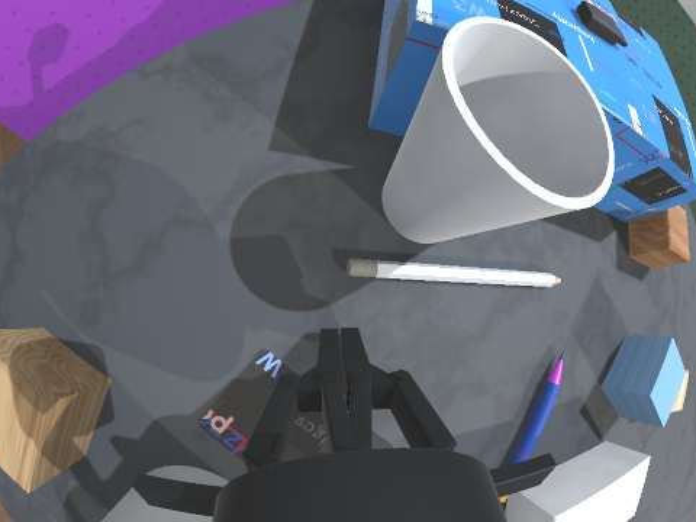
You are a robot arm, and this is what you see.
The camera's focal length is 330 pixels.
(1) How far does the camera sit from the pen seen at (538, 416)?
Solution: Roughly 16.2 cm.
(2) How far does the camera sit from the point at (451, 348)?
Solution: Roughly 16.7 cm.
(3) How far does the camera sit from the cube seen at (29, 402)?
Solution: Roughly 7.9 cm.
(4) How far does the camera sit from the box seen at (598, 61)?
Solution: Roughly 11.5 cm.
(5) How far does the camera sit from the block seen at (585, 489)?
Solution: Roughly 13.1 cm.
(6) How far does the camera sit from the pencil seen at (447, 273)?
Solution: Roughly 16.4 cm.
